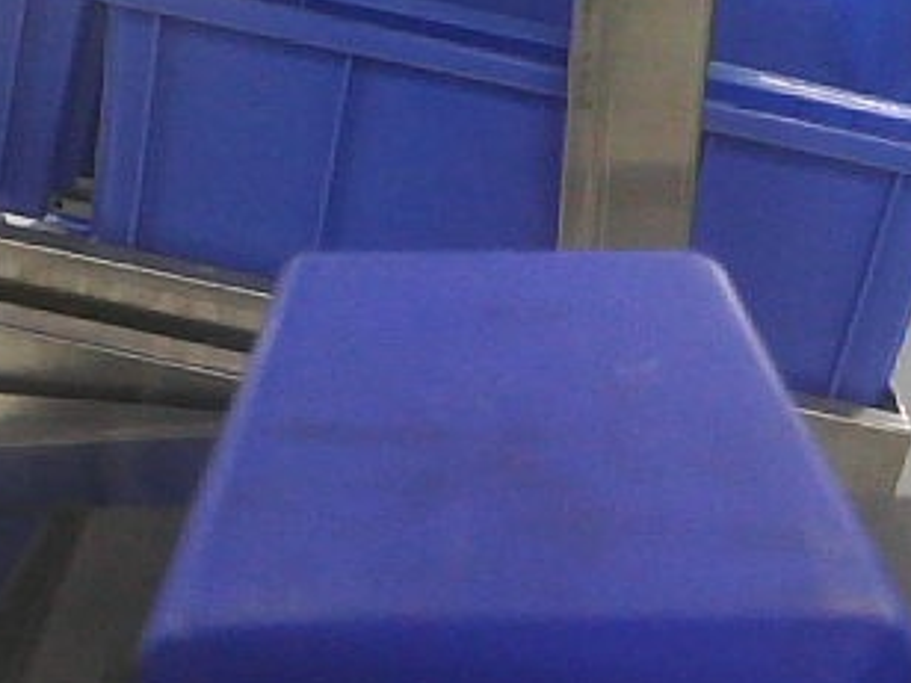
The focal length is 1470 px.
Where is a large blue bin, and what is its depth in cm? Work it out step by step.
Pixel: (530, 663)
Edge pixels: (158, 607), (903, 607)
Size in pixels = 903 - 158 = 745 px
Physical size ≈ 3.7 cm
Depth = focal length × physical size / size in pixels = 1470 × 3.7 / 745 = 7.3 cm
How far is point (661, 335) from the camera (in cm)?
9.9
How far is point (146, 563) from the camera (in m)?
0.094
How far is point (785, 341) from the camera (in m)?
0.784
